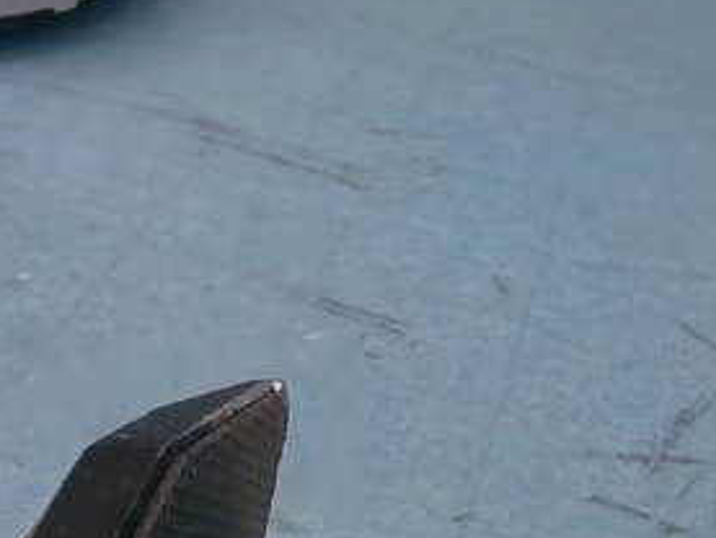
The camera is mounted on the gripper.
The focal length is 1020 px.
Which one's further back, the point at (x=412, y=327) or the point at (x=706, y=472)?
=> the point at (x=412, y=327)
Kindly provide the distance between the point at (x=202, y=430) and the point at (x=683, y=247).
=> about 143 millimetres
Which one is closer up, the point at (x=239, y=316) or the point at (x=202, y=430)?
=> the point at (x=202, y=430)
